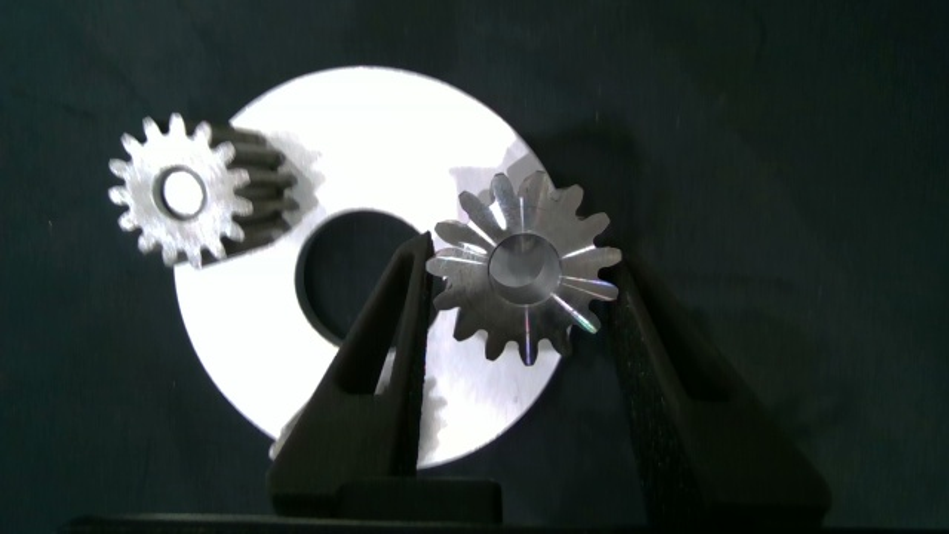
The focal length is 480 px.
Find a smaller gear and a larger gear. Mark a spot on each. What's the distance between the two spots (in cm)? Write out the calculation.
Smaller gear: pixel (205, 186), depth ≈ 13.1 cm
Larger gear: pixel (522, 264), depth ≈ 10.3 cm
Gap in the image plane ≈ 8.7 cm
Depth gap = 13.1 - 10.3 = 2.8 cm
Straight-line distance = sqrt(gap in the image plane^2 + depth gap^2) = sqrt(8.7^2 + 2.8^2) = 9.1 cm
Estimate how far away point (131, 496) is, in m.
0.191
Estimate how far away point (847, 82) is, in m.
0.149
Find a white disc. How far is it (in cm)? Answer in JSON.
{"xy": [393, 143], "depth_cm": 15.0}
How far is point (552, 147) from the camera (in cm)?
15.6
